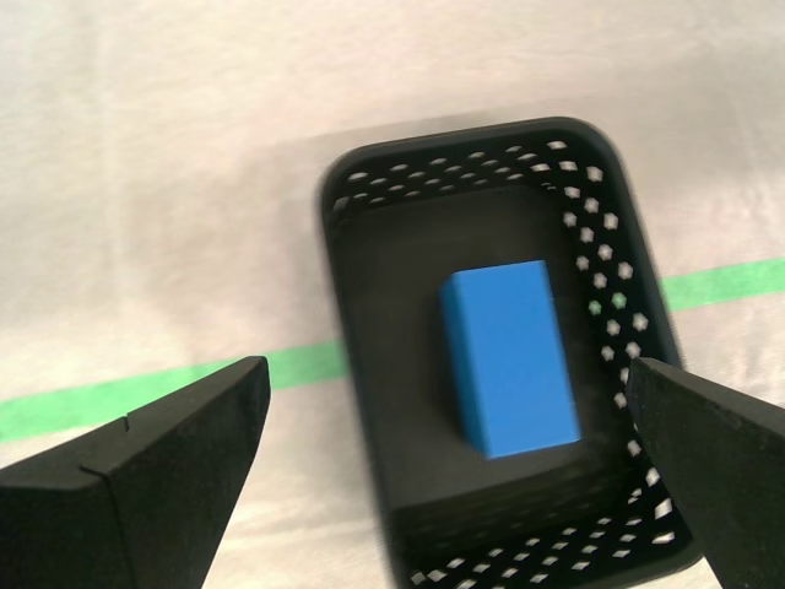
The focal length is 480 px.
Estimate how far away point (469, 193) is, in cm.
26.4
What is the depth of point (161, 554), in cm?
6.8
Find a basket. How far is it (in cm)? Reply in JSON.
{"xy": [582, 514], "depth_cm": 23.9}
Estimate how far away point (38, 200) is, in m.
0.241
